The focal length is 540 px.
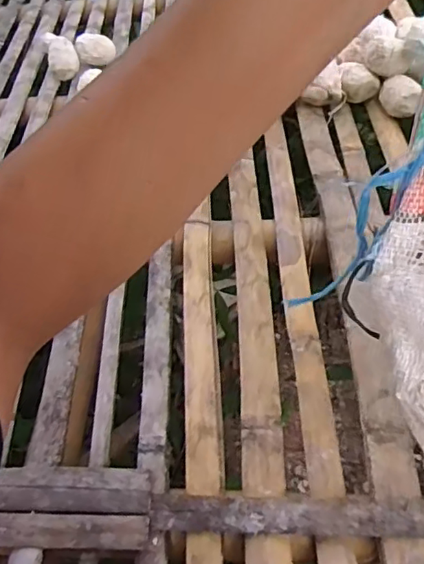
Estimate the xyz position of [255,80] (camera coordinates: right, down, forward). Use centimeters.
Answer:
(1.7, -8.0, 20.7)

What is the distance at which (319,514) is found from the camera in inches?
22.95

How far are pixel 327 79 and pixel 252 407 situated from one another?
57.0 centimetres

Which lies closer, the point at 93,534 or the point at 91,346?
the point at 93,534

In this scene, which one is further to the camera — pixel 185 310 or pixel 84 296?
pixel 185 310

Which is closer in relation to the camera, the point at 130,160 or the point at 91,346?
the point at 130,160

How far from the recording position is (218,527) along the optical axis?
58.4cm

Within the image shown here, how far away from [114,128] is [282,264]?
58.7 cm

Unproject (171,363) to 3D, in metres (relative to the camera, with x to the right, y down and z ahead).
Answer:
(-0.052, 0.099, 0.694)

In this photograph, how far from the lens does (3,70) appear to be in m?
1.076

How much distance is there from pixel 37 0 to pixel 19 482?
1153 millimetres

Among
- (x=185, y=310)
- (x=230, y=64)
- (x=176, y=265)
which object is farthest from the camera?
(x=176, y=265)

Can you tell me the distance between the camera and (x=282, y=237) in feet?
2.606

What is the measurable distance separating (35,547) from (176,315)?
30.3cm

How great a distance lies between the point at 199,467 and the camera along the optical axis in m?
0.617

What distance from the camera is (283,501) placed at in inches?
23.44

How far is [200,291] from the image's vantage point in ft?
2.400

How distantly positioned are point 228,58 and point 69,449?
0.575m

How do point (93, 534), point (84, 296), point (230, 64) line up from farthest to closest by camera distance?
point (93, 534)
point (84, 296)
point (230, 64)

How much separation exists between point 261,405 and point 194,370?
88 mm

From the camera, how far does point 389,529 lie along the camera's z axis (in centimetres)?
57.3

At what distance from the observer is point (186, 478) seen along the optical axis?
61.4 cm

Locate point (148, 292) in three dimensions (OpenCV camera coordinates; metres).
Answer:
(-0.089, 0.013, 0.754)
